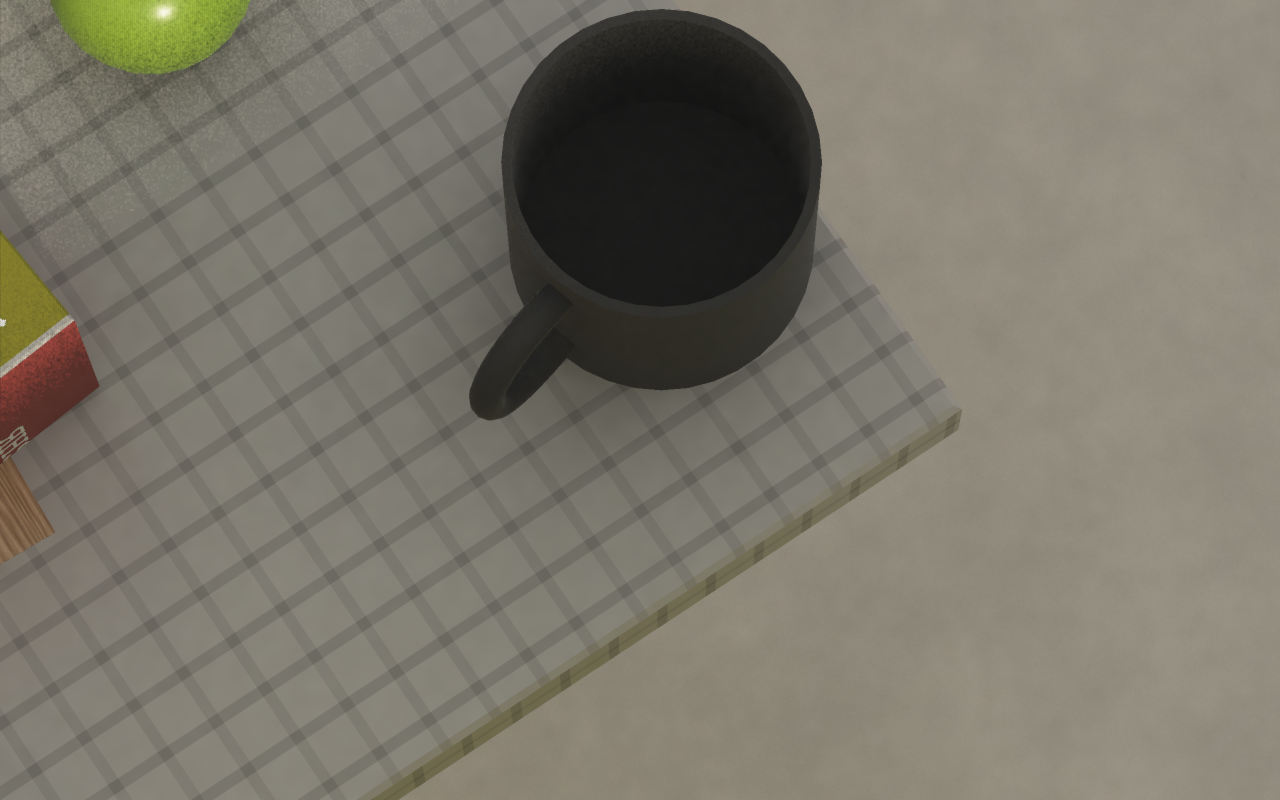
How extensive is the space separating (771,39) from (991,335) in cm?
15.7

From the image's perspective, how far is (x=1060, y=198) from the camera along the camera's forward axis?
8.107 ft

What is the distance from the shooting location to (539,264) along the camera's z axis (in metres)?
1.637

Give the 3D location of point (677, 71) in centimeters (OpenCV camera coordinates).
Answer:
(1.1, -9.4, 169.9)

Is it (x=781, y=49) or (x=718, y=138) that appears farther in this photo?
(x=781, y=49)

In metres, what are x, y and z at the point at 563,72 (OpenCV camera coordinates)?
(-0.021, -0.092, 1.665)

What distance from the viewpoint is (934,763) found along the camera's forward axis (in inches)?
95.05

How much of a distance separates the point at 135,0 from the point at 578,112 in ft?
0.432

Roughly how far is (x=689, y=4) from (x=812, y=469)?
808mm

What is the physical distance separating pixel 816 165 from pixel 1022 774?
0.808m

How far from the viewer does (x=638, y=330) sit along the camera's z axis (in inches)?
64.86

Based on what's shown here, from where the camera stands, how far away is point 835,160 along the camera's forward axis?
8.121ft

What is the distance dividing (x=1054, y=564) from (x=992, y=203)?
15.5 cm

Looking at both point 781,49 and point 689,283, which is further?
point 781,49

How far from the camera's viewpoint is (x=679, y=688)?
2.422 meters

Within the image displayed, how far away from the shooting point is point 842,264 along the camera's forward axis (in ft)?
5.646

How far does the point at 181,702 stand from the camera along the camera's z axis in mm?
1691

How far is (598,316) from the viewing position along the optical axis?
1.645 meters

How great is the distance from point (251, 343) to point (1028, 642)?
2.523ft

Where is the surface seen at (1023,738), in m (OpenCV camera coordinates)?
(0.156, 0.138, 2.417)
